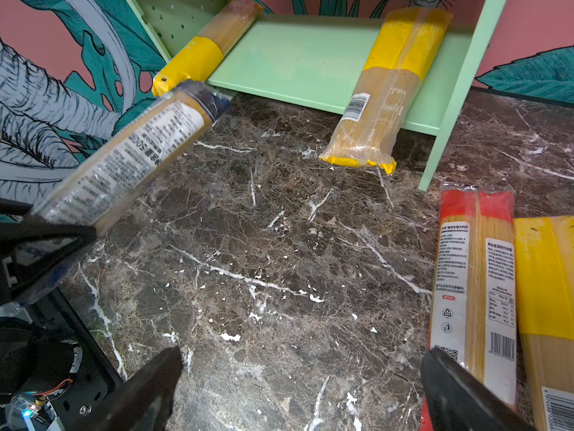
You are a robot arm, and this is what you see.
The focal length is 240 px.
Prompt: how much further is point 97,40 than point 133,274 from the cam
Response: roughly 78 mm

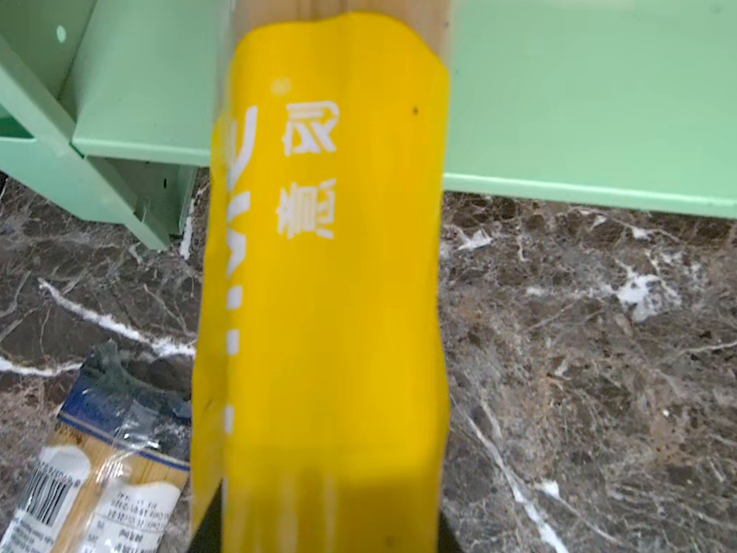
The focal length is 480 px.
Prompt: how much further is point 683,392 than point 708,54 from the cam
Response: roughly 95 mm

